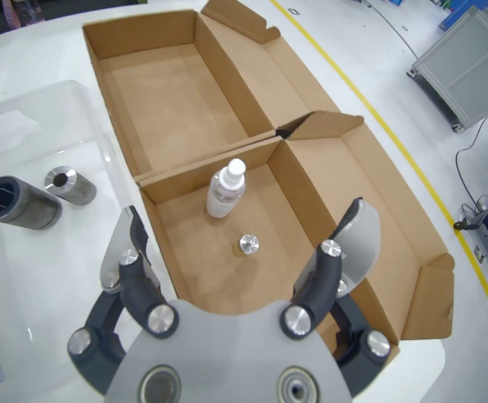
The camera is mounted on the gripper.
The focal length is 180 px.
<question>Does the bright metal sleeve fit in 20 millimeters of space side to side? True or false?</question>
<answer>false</answer>
